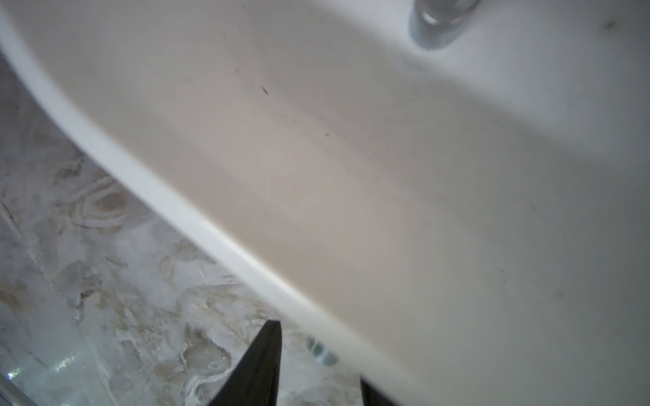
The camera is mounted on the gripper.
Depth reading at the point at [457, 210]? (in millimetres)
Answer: 83
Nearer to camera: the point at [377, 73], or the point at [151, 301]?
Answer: point at [377, 73]
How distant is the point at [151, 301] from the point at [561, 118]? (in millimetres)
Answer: 209
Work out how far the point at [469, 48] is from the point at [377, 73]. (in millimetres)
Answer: 29
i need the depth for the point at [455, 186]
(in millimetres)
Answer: 82
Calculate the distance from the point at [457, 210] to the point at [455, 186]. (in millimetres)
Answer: 8
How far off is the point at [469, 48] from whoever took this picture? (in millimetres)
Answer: 73
